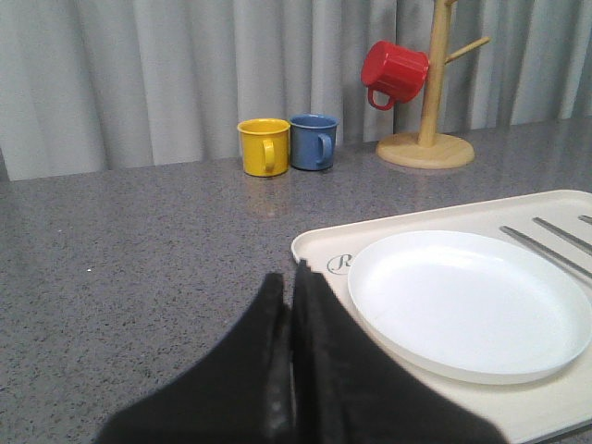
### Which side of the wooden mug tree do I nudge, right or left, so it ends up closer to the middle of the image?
Right

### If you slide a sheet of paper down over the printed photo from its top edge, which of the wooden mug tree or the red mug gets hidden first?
The red mug

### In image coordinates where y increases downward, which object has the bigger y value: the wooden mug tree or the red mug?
The wooden mug tree

